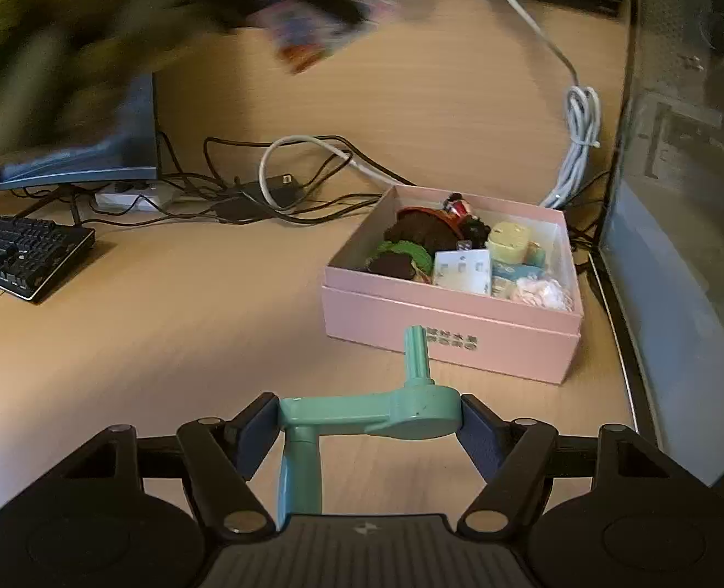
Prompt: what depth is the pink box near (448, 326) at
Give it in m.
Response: 0.302

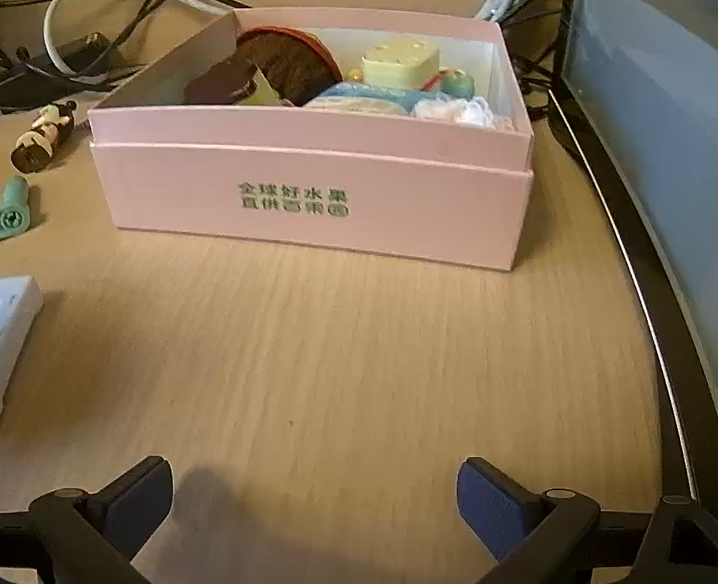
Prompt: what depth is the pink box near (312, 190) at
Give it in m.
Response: 0.230

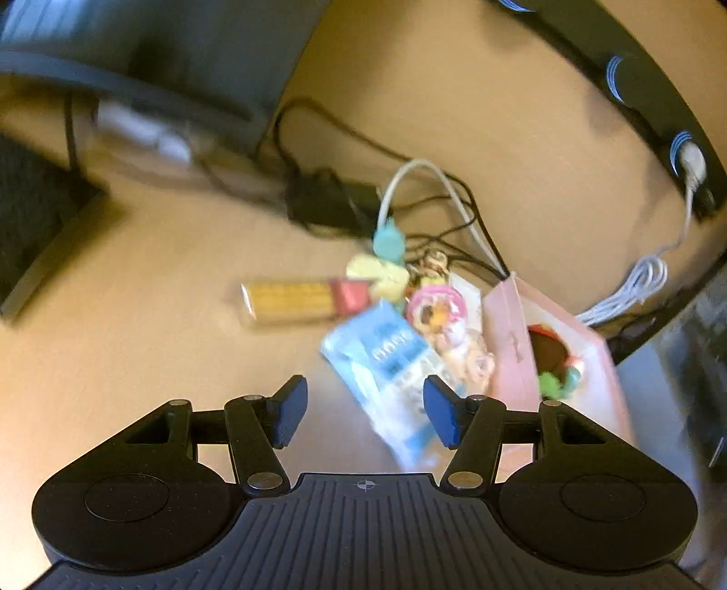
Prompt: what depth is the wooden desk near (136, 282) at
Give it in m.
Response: 0.211

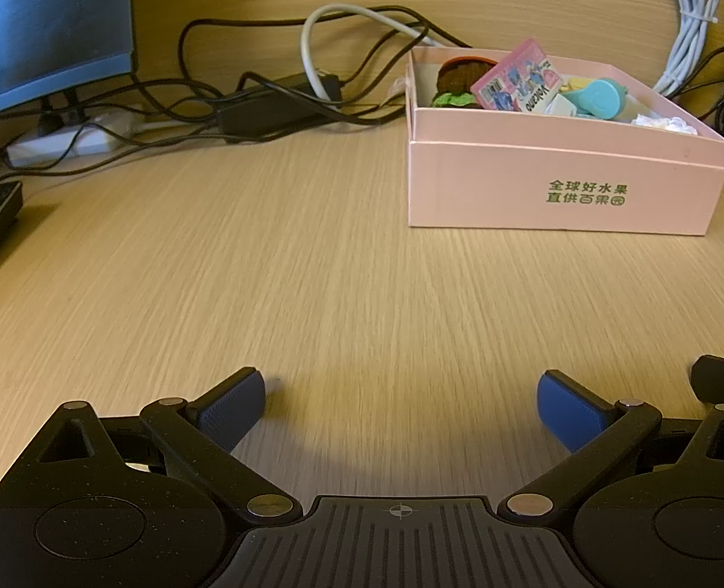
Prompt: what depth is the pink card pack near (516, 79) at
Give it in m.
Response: 0.249

